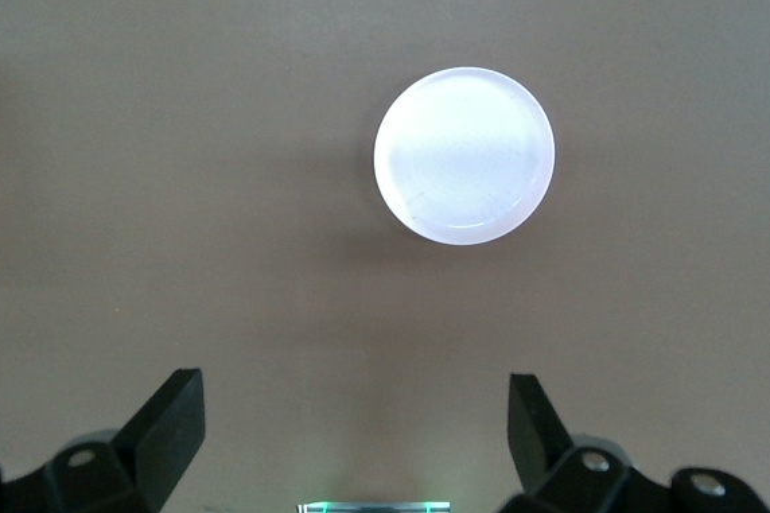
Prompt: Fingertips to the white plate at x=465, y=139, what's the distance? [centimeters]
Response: I'd put it at 40.6 cm.

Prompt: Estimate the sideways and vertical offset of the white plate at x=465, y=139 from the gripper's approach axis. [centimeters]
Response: It's 8.7 cm to the right and 7.4 cm up in the gripper's frame.

